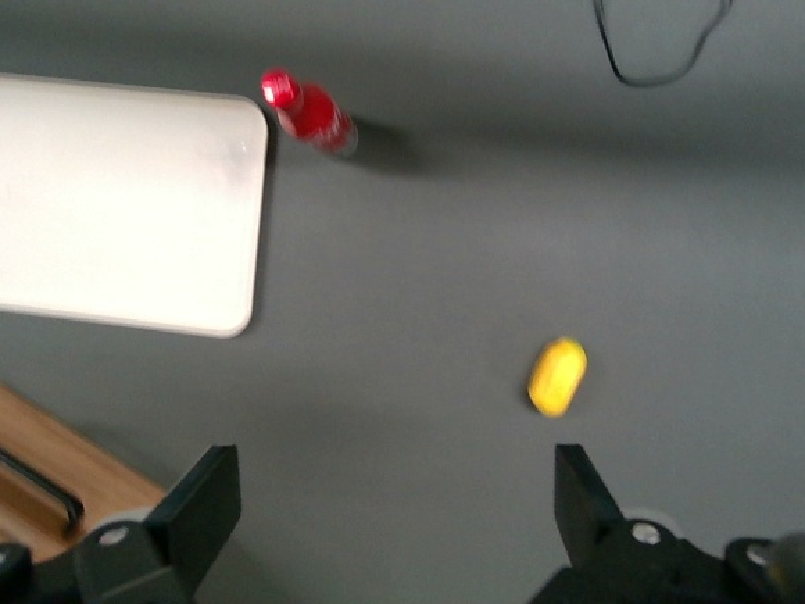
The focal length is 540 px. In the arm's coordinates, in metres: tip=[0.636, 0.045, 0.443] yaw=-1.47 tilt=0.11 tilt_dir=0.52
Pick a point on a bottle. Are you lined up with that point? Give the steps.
Bottle: pixel (311, 117)
Spot straight below the gripper: (435, 307)
Error right in the picture ≈ -0.100 m
Error up in the picture ≈ 0.180 m
Picture right, in the arm's axes = (cos(yaw), sin(yaw)) = (cos(-1.47), sin(-1.47)) = (0.101, -0.995)
Picture up, in the arm's axes = (-sin(yaw), cos(yaw)) = (0.995, 0.101)
Move = error right × picture right + error up × picture up = -0.100 × (0.101, -0.995) + 0.180 × (0.995, 0.101) = (0.169, 0.118) m
Target = tip + move = (0.636, 0.045) + (0.169, 0.118) = (0.805, 0.163) m
Length of the move = √(0.169² + 0.118²) = 0.206 m
Lined up (within 0.02 m)? 0.206 ≥ 0.02, so no
